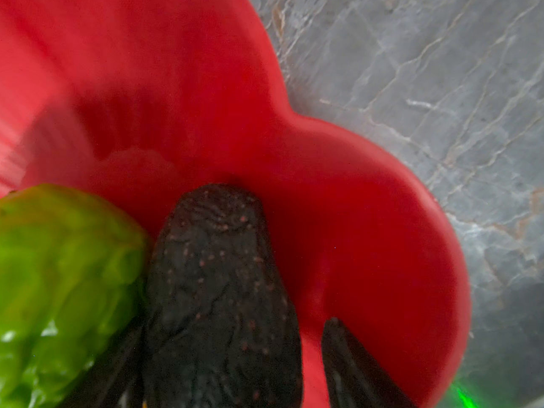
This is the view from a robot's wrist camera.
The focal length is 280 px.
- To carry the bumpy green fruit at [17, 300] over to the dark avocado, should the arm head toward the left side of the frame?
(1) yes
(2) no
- 2
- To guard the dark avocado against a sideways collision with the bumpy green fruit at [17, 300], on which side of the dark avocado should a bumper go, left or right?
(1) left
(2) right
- 1
